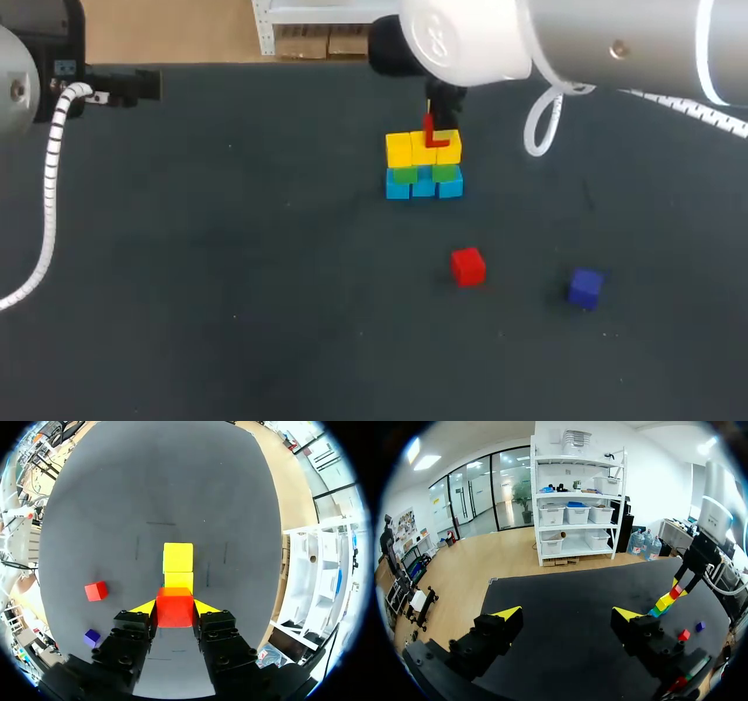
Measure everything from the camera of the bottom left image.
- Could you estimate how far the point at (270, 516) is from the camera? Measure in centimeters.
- The camera is 23.2cm from the point at (270, 516).
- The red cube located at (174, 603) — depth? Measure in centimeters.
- It's roughly 9.7cm from the lens.
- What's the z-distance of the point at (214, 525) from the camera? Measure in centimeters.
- 21.9cm or so.
